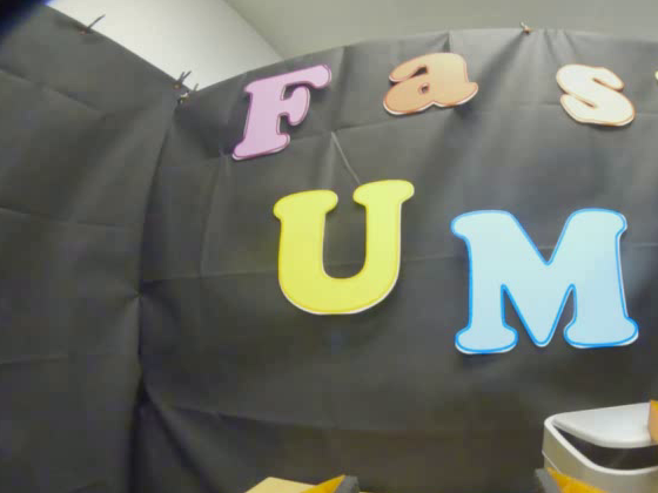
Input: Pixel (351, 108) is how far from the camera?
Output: 1.066 meters.
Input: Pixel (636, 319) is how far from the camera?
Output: 0.604 meters.
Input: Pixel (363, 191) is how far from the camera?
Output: 0.933 meters.
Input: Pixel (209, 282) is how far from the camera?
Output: 1.040 meters.
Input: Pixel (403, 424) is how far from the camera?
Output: 0.727 meters.
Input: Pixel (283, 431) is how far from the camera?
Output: 0.825 meters.
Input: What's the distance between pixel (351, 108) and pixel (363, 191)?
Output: 0.344 meters.
